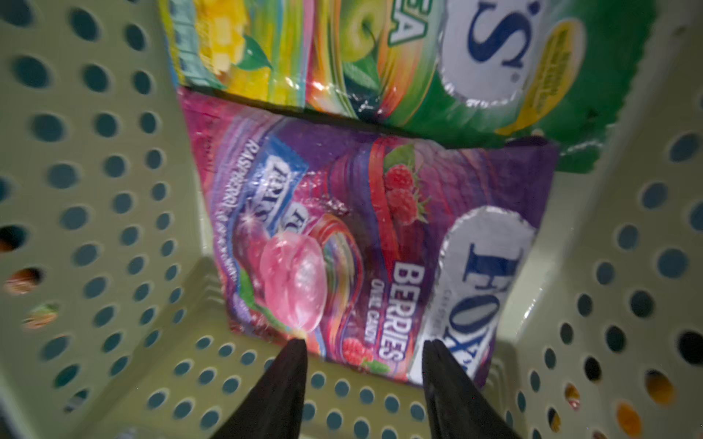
Up/down to aim the gripper at the pale green basket at <137, 355> (camera frame): Down.
fingertip approach offset of the pale green basket at <137, 355>: 1.9 cm.
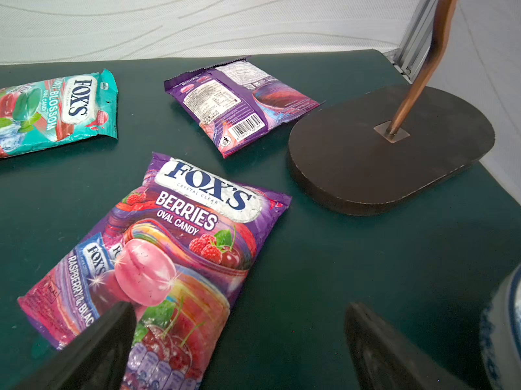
Up/down to aim the gripper at the purple packet at <238, 102> (camera frame): Up.
fingertip approach offset of the purple packet at <238, 102>: 22.3 cm.
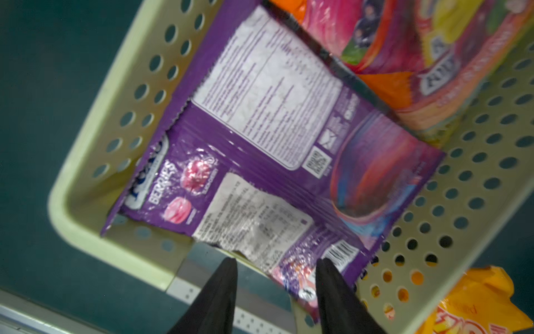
Up/down to aim the gripper at the basket at <481, 184> (camera frame): Up.
fingertip approach offset of the basket at <481, 184>: 4.8 cm.
